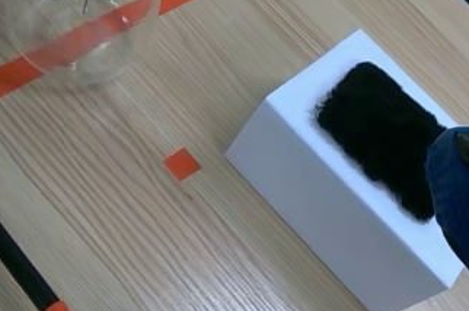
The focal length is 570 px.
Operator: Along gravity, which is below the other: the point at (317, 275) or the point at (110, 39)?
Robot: The point at (317, 275)
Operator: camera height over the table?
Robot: 34.1 centimetres
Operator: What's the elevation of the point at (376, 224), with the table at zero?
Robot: 7.3 centimetres
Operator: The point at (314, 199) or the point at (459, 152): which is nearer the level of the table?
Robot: The point at (314, 199)
